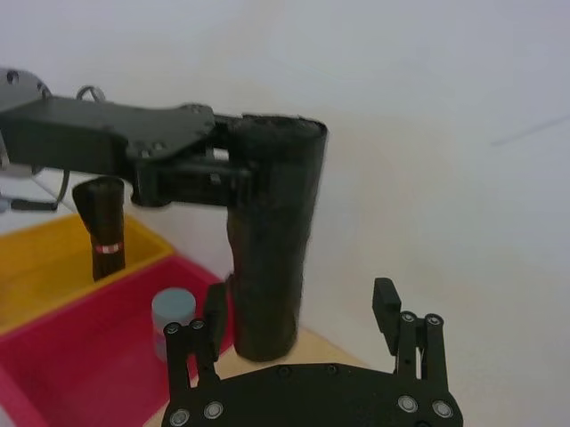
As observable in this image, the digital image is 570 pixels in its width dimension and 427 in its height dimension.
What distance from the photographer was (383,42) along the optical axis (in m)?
0.29

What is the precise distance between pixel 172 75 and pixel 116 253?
10.03 inches

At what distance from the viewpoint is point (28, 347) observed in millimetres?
362

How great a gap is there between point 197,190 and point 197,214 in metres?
0.34

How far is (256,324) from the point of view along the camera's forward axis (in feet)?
0.63

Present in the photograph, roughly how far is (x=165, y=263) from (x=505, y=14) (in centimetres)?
45.5

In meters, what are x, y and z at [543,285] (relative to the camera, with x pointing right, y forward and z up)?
(0.198, 0.267, -0.055)

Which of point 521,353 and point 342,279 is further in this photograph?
point 342,279

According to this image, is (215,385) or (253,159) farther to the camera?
(253,159)

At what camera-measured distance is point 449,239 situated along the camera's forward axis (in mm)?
299

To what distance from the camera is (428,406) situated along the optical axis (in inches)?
3.88

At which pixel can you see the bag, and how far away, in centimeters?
[272, 240], 16.7 centimeters

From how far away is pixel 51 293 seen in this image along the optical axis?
484 mm

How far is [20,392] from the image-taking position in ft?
0.98

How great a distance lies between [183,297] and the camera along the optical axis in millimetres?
414

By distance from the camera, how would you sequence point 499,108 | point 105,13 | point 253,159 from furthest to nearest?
point 105,13, point 499,108, point 253,159

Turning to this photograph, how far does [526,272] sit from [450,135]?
0.404ft

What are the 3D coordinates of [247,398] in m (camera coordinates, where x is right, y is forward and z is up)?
(-0.012, 0.103, -0.055)
